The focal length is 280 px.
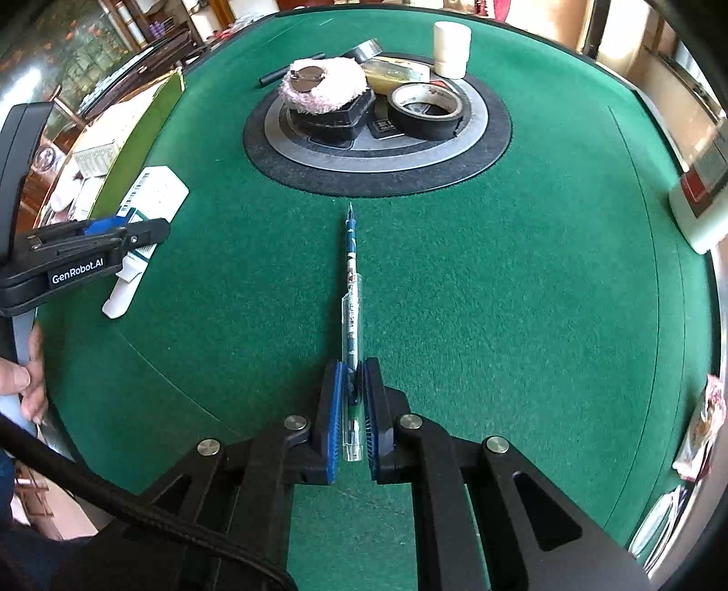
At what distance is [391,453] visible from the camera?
2.77 inches

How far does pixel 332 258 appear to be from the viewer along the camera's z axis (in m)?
0.164

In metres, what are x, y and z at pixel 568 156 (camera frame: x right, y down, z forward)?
(0.190, -0.123, 0.164)

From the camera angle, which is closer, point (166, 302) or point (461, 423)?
point (461, 423)

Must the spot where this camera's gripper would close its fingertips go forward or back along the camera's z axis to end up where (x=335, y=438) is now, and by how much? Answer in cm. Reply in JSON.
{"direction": "back", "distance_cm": 5.2}

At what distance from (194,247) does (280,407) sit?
13.3 cm

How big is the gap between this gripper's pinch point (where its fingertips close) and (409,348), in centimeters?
3.4

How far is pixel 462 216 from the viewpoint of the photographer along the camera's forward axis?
160 millimetres

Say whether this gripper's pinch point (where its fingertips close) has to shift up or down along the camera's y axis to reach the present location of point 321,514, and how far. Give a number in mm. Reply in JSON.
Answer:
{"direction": "down", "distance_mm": 81}

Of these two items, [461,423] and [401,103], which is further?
[401,103]

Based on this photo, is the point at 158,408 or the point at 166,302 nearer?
the point at 158,408

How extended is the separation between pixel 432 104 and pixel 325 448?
253 mm

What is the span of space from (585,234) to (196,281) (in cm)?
27.7

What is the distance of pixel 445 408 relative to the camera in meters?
0.129

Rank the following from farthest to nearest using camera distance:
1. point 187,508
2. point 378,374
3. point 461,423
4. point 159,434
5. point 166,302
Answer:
point 166,302
point 159,434
point 461,423
point 378,374
point 187,508

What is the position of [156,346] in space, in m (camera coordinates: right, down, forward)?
(-0.138, 0.034, 0.166)

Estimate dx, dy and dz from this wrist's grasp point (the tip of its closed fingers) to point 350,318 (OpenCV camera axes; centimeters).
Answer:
(-0.1, -2.7, 0.6)

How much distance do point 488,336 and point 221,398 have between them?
155mm

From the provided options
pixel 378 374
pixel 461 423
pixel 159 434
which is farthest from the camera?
pixel 159 434

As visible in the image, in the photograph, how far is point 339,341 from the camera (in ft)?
0.487

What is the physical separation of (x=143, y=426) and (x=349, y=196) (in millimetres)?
221

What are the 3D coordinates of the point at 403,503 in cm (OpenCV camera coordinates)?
(2.8, 10.6, 11.6)

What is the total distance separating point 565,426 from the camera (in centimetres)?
11.2

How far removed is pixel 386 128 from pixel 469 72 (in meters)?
0.159

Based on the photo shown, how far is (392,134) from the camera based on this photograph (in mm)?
190

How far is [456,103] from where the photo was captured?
17.2 cm

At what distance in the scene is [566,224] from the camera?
0.148m
